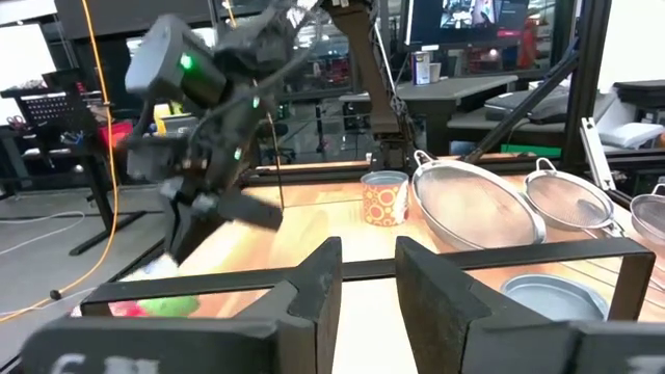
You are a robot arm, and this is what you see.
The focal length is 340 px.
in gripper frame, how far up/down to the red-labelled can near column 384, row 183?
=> down 8.9 centimeters
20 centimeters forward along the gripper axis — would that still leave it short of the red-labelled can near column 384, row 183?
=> yes
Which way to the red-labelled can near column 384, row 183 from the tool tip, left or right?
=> right
